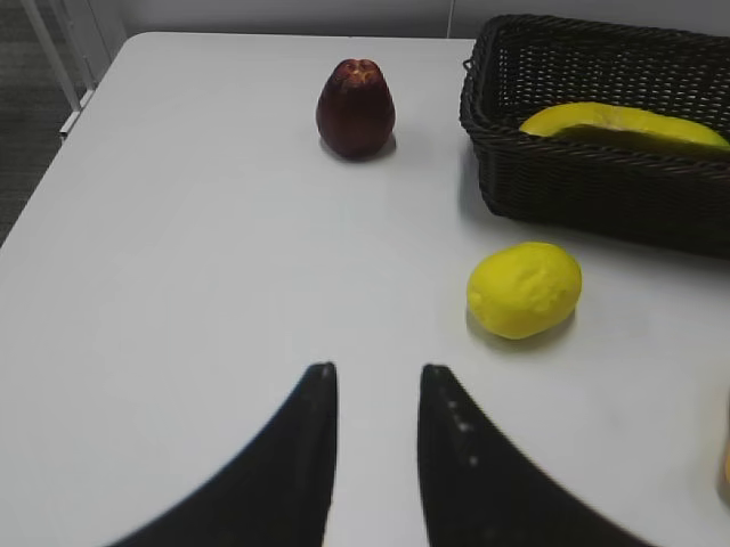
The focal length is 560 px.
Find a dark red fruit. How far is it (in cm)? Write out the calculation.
Position in the image: (356, 107)
Opposite edges: (355, 58), (355, 161)
Apparent size = 161 − 58 = 103 px
Physical size ≈ 8.5 cm
Distance from the camera = focal length × physical size ÷ apparent size = 560 × 8.5 ÷ 103 = 46.2 cm
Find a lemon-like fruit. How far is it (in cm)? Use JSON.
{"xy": [524, 287], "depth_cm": 34.4}
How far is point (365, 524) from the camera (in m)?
0.31
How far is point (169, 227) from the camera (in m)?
0.45
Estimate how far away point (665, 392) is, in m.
0.35
